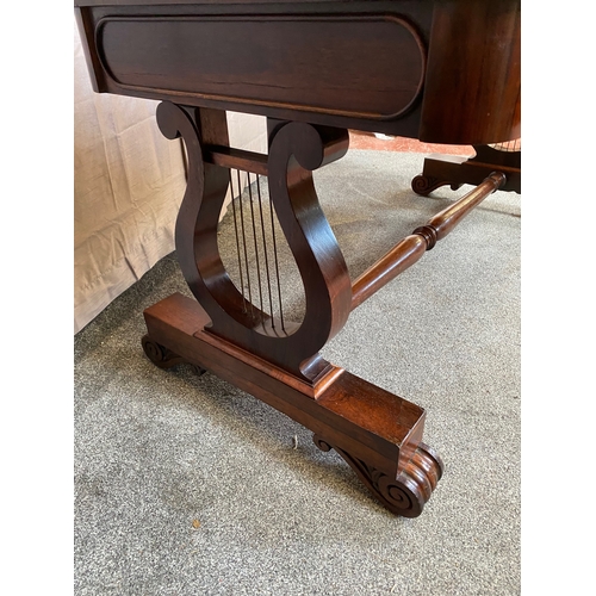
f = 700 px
<question>Counting whichever dimension is longest, which is bigger, the lyre support seen at x=258, y=328 or the lyre shaped carving seen at x=298, y=236? Answer in a sentence.</question>
<answer>The lyre support is bigger.</answer>
<question>In the real world, how wide is the carved scroll foot seen at x=404, y=482? Tell me briefly.</question>
<answer>Around 9.7cm, I'd say.</answer>
<question>Depth estimate for the lyre shaped carving seen at x=298, y=236, please. Tell me briefly.</question>
<answer>88.1cm, roughly.</answer>
<question>Please tell me the depth of the lyre support seen at x=258, y=328 as seen from the camera. Answer in a sentence.</question>
<answer>It's roughly 102.8cm from the lens.</answer>
